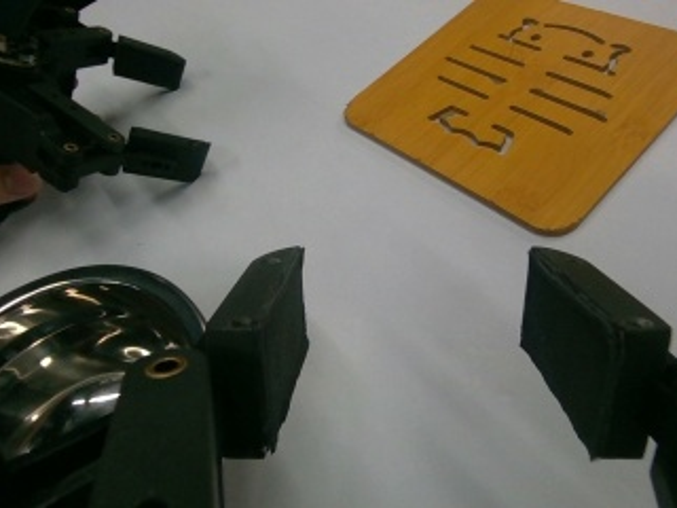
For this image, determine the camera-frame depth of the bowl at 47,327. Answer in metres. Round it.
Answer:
0.18m.
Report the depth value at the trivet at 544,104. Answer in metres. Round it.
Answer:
0.22m.
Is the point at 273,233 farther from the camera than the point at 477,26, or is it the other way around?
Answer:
The point at 477,26.
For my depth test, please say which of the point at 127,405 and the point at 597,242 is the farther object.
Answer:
The point at 597,242.
